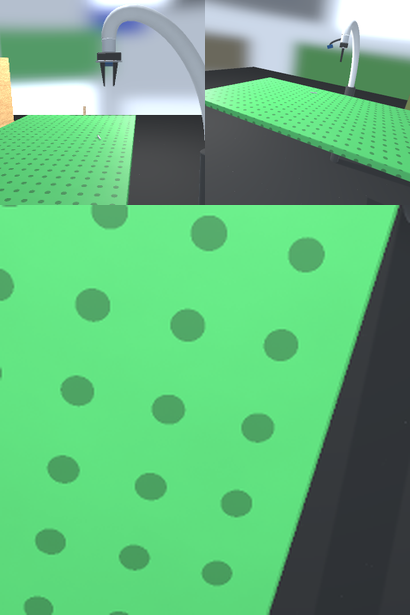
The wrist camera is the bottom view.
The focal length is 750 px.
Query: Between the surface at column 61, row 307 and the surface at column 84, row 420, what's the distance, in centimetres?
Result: 6.0
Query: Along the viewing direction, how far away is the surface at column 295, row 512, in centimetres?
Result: 39.6
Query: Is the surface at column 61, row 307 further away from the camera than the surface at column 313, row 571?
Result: No
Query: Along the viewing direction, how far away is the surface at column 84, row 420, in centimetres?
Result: 37.3
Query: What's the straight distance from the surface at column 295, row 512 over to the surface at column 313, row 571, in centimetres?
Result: 110.7
